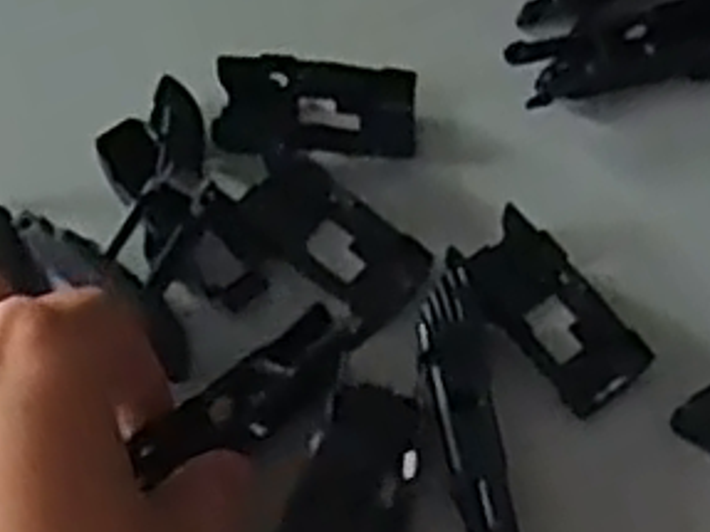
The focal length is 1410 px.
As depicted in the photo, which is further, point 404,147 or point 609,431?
point 404,147

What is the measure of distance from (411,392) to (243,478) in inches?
2.07

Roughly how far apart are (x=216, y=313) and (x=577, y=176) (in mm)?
103

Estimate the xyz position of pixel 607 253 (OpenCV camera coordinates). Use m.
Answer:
(0.066, -0.003, 0.366)

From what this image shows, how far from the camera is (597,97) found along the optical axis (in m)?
0.388

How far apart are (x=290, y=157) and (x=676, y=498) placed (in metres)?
0.132

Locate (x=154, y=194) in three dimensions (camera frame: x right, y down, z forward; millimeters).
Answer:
(-49, -18, 350)

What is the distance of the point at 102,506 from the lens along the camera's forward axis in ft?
0.797

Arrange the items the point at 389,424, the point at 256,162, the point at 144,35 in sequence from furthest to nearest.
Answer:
the point at 144,35, the point at 256,162, the point at 389,424

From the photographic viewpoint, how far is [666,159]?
38.2cm

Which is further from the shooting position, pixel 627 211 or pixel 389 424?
pixel 627 211

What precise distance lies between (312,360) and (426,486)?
40 mm

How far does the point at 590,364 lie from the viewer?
345 millimetres

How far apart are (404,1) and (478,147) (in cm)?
5.3

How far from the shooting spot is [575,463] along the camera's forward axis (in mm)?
336

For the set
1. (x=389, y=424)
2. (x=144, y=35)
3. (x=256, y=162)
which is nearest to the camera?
(x=389, y=424)

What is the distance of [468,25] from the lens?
396 mm

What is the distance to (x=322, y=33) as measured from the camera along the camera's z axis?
0.402 metres

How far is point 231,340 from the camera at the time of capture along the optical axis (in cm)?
35.0

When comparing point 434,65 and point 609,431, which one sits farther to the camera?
point 434,65

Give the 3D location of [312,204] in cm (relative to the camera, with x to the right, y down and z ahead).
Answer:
(-1.1, -1.6, 36.8)

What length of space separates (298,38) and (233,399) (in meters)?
0.117

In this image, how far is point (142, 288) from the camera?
34.3 cm
